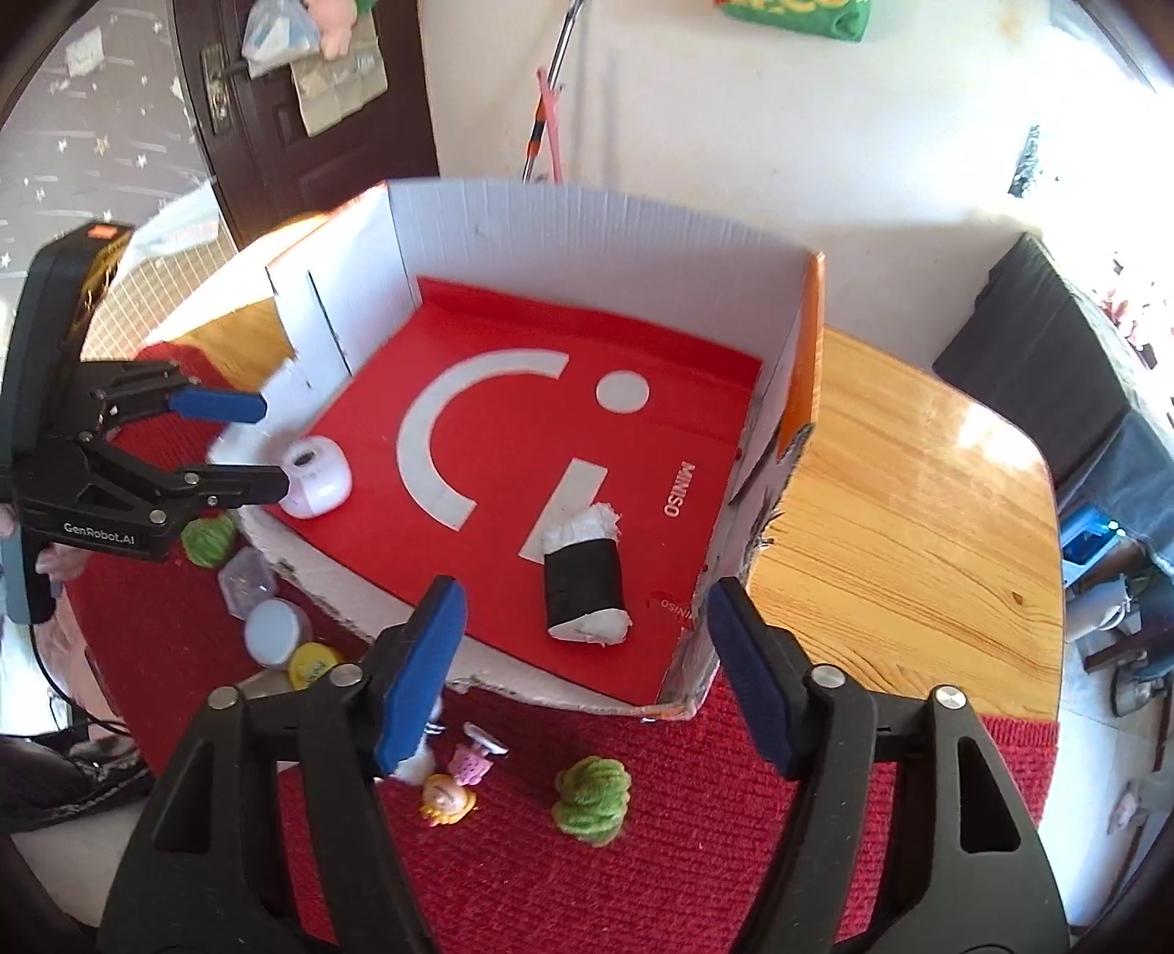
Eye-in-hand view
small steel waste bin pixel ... not in view
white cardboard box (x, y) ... (587, 235)
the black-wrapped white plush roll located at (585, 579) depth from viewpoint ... 7.5 inches
